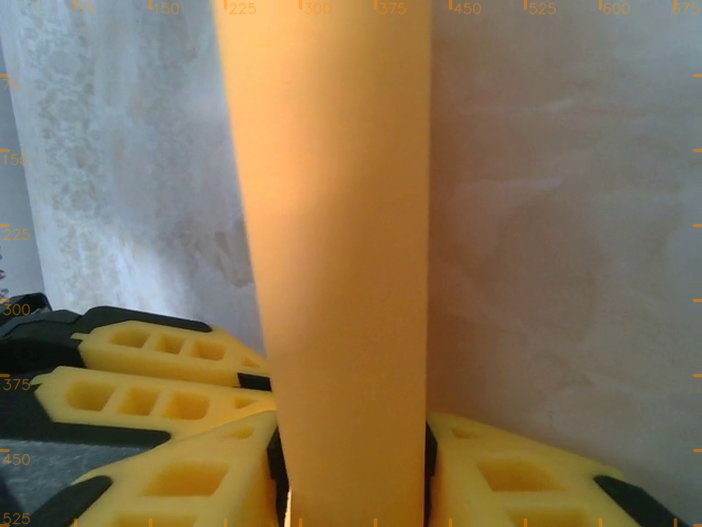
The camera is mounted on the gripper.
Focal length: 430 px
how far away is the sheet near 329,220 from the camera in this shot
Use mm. 59 millimetres.
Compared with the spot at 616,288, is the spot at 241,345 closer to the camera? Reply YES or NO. NO.
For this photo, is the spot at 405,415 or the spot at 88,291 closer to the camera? The spot at 405,415.
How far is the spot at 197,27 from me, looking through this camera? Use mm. 153 millimetres.
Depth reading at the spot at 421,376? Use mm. 70 millimetres.
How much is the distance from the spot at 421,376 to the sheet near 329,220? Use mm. 30 millimetres.
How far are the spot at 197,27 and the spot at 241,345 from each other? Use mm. 113 millimetres.
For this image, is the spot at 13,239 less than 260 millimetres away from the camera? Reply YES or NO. NO.
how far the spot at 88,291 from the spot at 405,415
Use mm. 373 millimetres.
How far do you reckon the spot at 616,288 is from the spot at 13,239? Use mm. 678 millimetres.
